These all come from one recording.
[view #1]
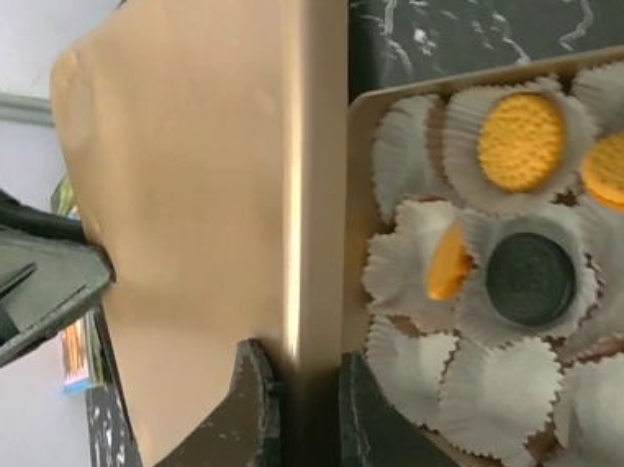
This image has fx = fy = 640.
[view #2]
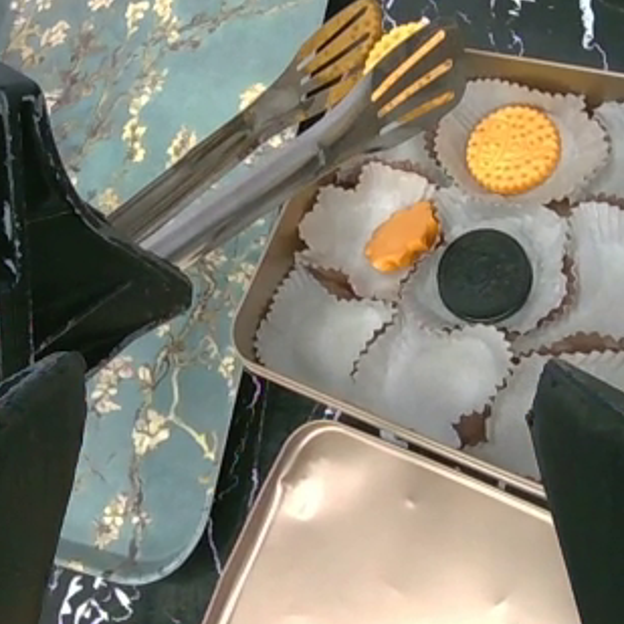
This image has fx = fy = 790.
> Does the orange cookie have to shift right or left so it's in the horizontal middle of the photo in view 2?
left
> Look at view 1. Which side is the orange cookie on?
right
